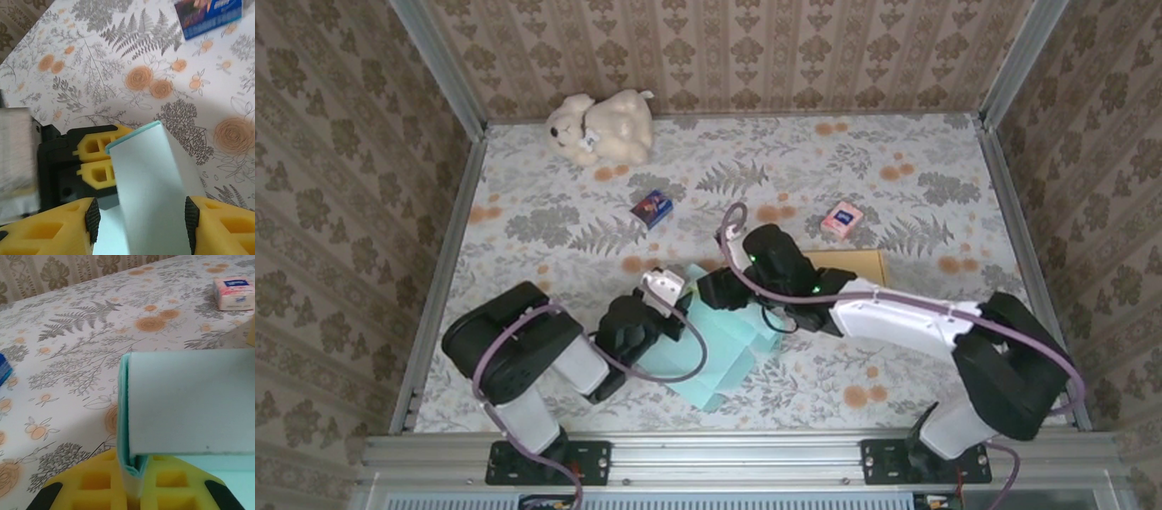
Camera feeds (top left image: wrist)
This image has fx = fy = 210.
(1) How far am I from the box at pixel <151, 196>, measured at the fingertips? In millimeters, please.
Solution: 21
